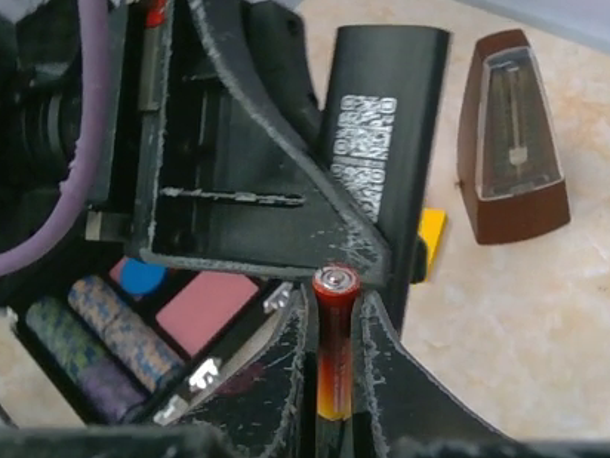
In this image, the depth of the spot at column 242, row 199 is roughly 0.20 meters.
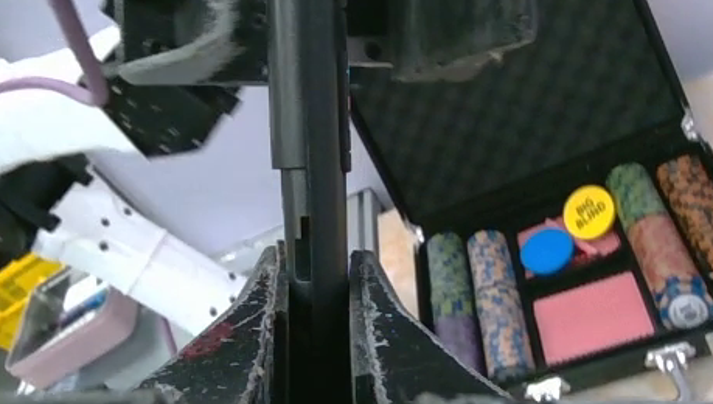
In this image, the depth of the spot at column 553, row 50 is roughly 0.64 meters.
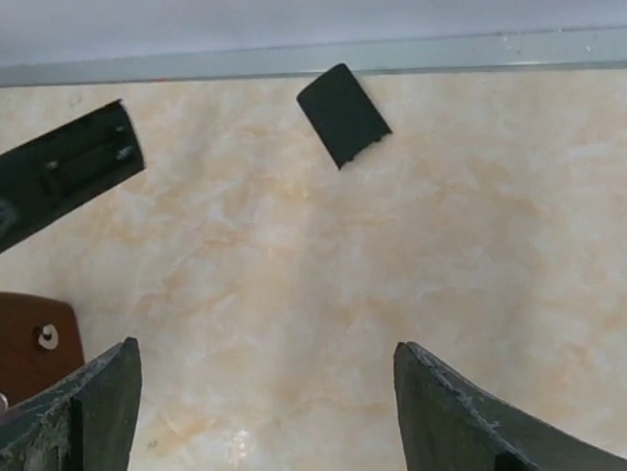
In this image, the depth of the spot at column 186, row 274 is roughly 0.41 meters.
